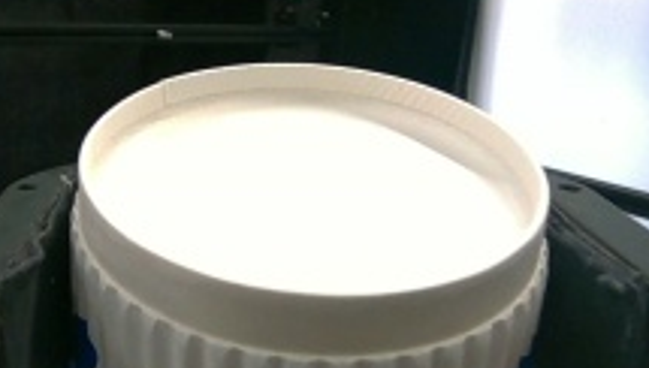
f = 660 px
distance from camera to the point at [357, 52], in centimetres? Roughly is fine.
168 cm
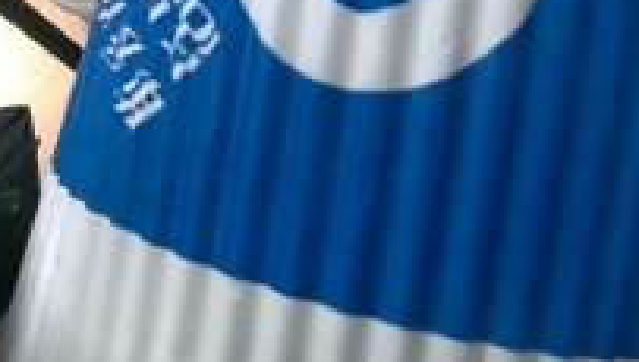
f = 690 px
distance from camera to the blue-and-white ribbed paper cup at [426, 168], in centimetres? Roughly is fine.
5 cm
